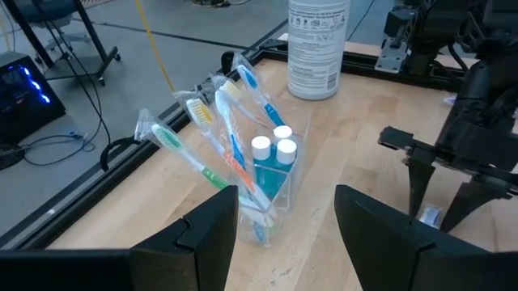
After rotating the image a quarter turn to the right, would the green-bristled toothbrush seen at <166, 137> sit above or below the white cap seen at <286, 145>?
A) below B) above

B

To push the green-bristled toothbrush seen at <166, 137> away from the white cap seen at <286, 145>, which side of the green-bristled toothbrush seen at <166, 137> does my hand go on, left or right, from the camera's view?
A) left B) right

B

